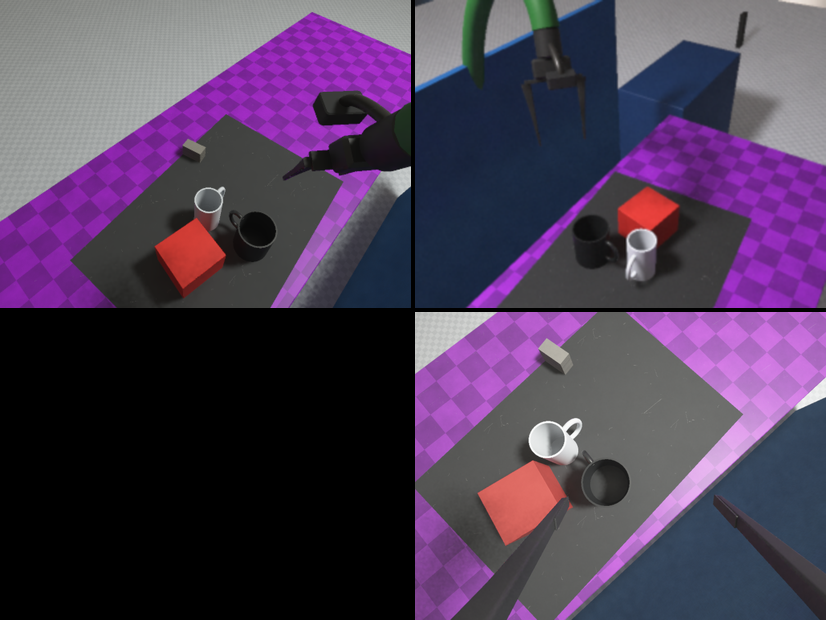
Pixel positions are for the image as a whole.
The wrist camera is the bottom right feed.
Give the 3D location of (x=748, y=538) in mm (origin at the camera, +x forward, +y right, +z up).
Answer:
(92, 56, -32)

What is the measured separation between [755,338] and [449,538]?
32.93 inches

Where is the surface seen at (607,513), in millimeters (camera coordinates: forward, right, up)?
(457, -28, -103)

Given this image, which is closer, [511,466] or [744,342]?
[511,466]

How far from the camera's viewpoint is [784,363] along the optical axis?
1.641 ft

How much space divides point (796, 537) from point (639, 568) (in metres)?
0.739

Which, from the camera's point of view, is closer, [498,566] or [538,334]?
[498,566]

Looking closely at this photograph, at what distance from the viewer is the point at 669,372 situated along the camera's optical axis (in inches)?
19.50

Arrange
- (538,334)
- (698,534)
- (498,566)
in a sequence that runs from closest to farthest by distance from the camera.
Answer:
(498,566)
(538,334)
(698,534)

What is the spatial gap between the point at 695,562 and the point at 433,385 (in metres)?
0.899

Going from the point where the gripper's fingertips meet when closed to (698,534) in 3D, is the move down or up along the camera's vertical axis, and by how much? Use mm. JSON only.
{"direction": "down", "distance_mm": 266}

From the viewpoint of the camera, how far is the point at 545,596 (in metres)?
0.436

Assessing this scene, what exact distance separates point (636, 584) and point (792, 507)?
67.2cm

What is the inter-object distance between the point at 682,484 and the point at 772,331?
0.437 m

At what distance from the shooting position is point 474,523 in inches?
17.83

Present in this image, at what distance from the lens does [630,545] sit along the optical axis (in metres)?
0.449

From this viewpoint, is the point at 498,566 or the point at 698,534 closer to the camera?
the point at 498,566

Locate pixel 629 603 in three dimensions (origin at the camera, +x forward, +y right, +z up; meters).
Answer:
(0.828, 0.035, -0.544)

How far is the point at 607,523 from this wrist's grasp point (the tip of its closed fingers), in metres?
0.347

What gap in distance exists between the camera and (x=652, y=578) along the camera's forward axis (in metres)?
0.854

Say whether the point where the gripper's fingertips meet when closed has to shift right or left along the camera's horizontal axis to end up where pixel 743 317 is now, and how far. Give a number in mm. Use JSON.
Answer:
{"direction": "right", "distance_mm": 289}

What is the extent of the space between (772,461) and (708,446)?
0.671 meters

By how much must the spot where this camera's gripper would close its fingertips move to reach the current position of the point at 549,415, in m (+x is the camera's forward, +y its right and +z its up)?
(0.356, -0.175, 0.137)

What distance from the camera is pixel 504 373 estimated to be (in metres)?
0.493

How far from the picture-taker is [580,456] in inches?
18.55

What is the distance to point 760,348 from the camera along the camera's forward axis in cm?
50.4

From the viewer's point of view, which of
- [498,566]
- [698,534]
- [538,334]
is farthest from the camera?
[698,534]
